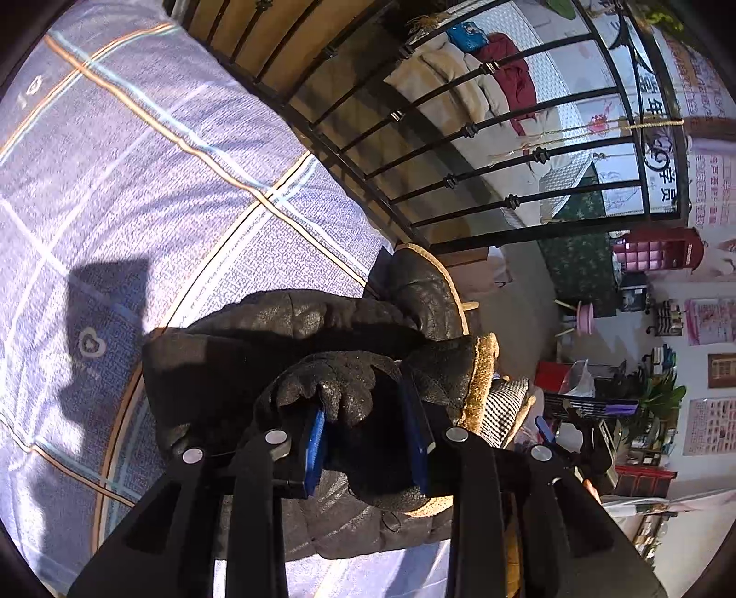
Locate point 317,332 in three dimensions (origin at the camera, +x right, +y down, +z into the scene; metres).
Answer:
(-0.043, 0.020, 0.243)

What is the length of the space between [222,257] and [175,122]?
150 millimetres

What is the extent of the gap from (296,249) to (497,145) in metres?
0.994

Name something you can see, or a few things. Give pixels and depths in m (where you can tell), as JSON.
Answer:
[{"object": "blue checked bed sheet", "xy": [138, 184], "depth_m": 0.163}, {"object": "black iron bed rail", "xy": [460, 138]}, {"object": "dark brown leather jacket", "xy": [322, 331], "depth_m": 0.246}]

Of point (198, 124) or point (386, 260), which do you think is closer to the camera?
point (198, 124)

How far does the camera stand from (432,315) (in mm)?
301

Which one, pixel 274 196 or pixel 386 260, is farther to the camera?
pixel 386 260

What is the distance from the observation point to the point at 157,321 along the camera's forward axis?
7.09 inches

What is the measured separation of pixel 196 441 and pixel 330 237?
24.2cm

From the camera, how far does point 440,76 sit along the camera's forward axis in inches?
27.58

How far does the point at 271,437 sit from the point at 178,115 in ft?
0.950

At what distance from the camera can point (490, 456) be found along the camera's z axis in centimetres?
6.4

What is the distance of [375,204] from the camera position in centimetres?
87.5

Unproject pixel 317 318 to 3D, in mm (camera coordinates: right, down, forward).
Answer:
(-43, 8, 244)

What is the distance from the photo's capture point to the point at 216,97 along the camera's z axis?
198 millimetres

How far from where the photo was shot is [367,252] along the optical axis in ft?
1.128

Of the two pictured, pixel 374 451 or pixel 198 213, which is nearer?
pixel 374 451

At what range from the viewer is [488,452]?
66 millimetres
